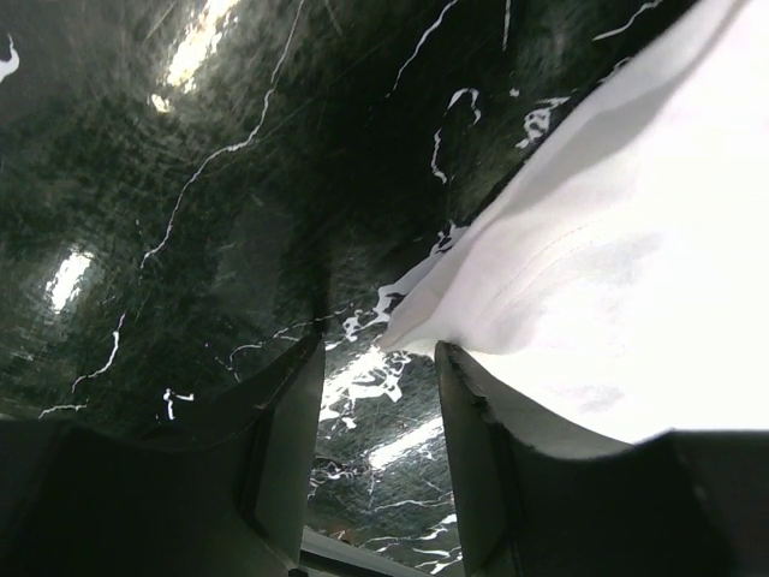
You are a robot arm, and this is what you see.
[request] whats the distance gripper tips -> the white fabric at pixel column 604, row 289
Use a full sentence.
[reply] From the end effector fingertips to the white fabric at pixel column 604, row 289 it is 6.9 centimetres.
